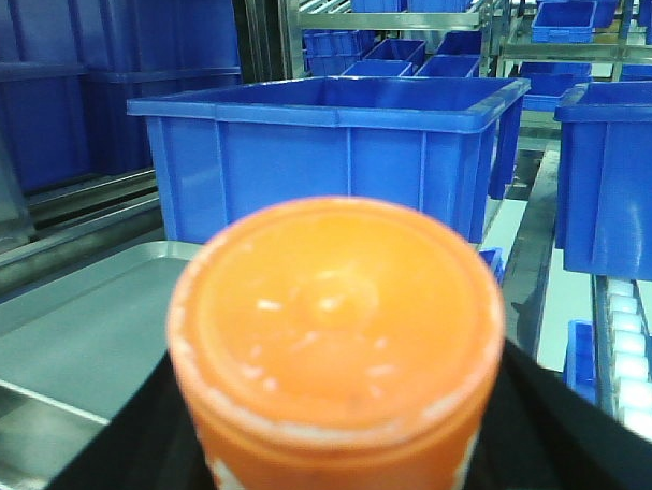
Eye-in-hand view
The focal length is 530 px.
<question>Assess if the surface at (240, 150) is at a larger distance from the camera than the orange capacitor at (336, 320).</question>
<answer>yes</answer>
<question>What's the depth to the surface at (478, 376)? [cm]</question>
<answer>Depth: 7.1 cm.</answer>
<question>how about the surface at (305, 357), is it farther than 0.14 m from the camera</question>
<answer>no</answer>
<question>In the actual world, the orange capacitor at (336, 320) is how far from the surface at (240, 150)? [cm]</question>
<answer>Approximately 45.8 cm.</answer>
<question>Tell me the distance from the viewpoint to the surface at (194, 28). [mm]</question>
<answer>Roughly 944 mm from the viewpoint.</answer>
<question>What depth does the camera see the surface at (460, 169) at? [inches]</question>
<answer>The camera is 17.5 in from the surface at (460, 169).</answer>
